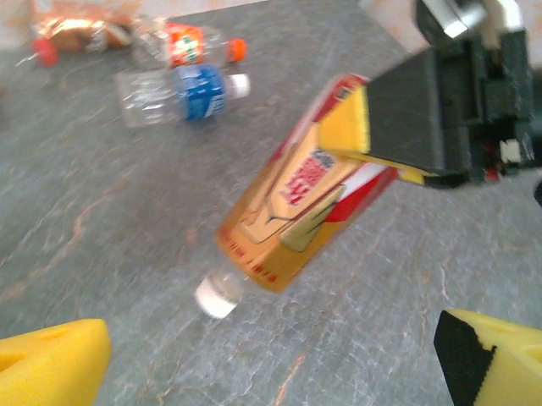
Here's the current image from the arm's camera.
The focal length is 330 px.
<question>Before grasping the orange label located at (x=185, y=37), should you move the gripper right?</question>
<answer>no</answer>
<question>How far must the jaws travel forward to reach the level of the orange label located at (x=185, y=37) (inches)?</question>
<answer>16</answer>
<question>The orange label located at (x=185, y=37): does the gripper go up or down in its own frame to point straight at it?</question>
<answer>up</answer>
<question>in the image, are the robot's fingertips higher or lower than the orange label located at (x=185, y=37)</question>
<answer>lower</answer>
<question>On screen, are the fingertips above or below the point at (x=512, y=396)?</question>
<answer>above</answer>
